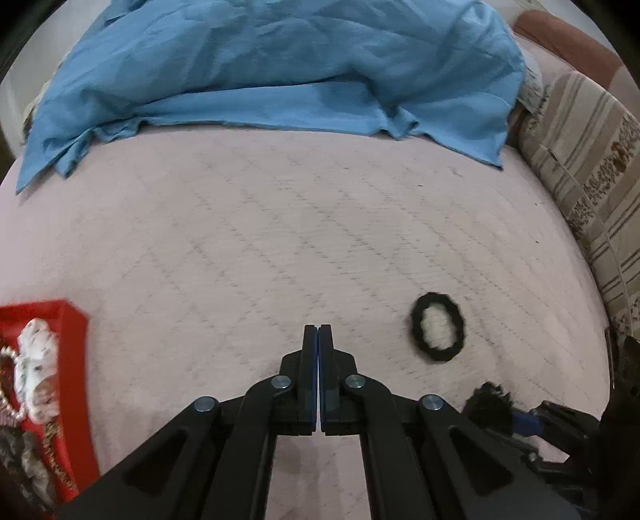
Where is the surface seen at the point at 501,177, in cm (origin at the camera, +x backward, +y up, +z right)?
(-32.6, 16.2, 32.7)

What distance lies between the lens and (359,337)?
171mm

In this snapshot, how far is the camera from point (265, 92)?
0.28 m

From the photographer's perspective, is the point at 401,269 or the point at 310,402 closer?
the point at 310,402

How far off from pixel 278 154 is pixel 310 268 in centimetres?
14.9

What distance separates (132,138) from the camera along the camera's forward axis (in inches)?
10.17

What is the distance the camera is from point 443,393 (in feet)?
0.51

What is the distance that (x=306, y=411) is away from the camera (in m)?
0.07

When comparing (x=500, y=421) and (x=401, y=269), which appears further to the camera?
(x=401, y=269)

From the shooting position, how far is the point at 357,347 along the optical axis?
0.17 m

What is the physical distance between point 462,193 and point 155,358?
1.220 ft

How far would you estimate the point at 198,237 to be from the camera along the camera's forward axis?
0.628ft

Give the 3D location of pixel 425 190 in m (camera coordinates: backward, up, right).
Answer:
(-0.262, 0.092, 0.128)

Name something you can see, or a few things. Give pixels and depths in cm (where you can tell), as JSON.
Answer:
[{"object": "pink quilted cover", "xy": [260, 239], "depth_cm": 19.9}, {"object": "striped cushion", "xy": [591, 192]}, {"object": "rumpled blue cloth", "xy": [279, 72], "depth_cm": 26.6}, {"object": "black scalloped ring", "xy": [439, 327]}, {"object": "red tray", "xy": [76, 360]}]

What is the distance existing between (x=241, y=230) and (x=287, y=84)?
25.5cm

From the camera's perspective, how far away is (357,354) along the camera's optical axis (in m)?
0.17

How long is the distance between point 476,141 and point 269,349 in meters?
0.48
